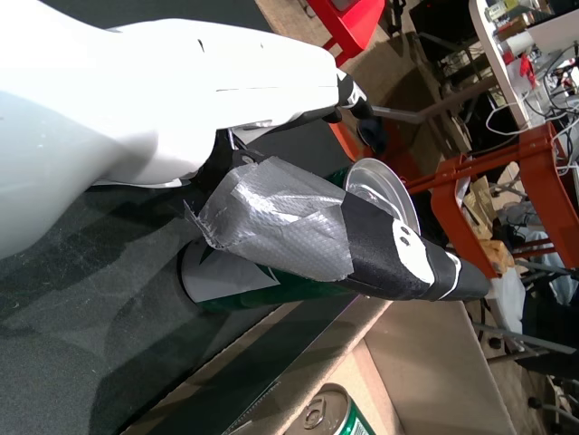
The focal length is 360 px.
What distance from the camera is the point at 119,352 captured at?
18.2 cm

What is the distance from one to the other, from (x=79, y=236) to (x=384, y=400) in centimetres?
26.8

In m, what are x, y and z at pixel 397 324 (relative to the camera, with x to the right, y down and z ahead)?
(0.079, 0.085, 0.285)

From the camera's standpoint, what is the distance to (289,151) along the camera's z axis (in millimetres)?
323

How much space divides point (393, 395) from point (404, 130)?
7.437 feet

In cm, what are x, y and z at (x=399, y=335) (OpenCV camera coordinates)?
(8.1, 9.4, 28.7)

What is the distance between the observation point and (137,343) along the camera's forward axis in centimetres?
18.9

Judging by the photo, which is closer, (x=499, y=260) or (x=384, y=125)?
(x=499, y=260)

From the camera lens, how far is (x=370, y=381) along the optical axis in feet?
0.986

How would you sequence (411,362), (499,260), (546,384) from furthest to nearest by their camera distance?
(546,384)
(499,260)
(411,362)

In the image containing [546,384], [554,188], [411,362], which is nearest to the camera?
[411,362]

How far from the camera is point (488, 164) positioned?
1.150 metres

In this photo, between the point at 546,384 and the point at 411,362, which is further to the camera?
the point at 546,384

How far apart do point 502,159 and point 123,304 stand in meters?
1.206

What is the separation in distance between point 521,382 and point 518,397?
14.2 centimetres

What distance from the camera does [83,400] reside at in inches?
6.54

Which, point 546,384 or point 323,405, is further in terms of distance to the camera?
point 546,384

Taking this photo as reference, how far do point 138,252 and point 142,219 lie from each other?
20 mm

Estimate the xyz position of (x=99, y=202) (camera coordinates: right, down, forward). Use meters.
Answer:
(-0.108, -0.008, 0.194)

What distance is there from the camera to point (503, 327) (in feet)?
4.564

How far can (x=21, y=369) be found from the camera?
15.4cm

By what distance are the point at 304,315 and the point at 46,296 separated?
0.134 m

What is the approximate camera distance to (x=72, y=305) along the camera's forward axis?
0.568 feet
